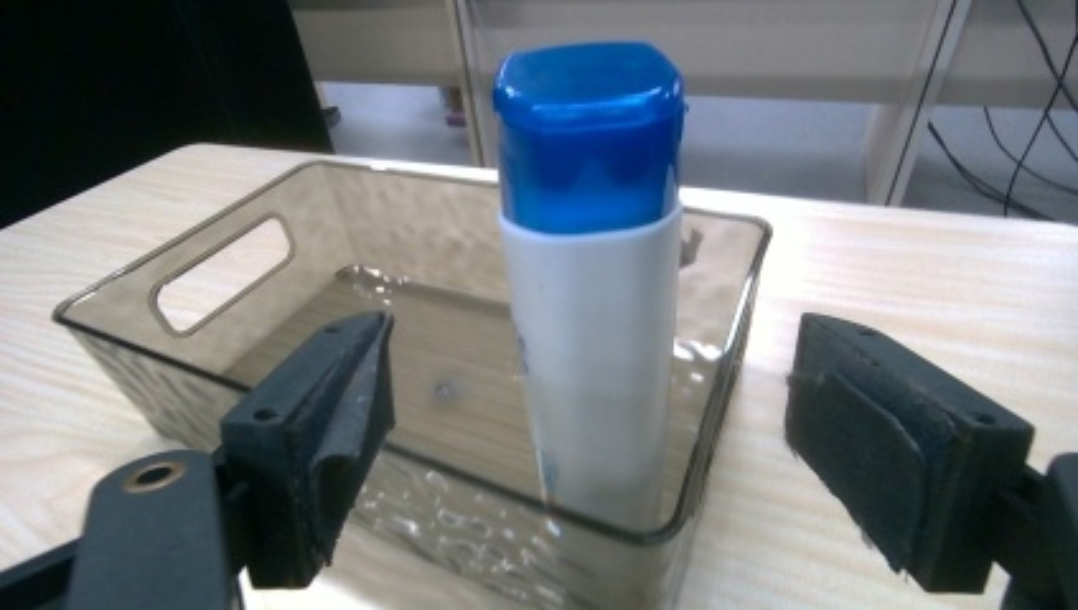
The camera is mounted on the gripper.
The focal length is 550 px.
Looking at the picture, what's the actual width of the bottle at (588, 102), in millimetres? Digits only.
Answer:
31
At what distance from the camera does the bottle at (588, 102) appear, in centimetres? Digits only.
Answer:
8.6
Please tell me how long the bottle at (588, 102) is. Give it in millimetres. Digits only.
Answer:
106
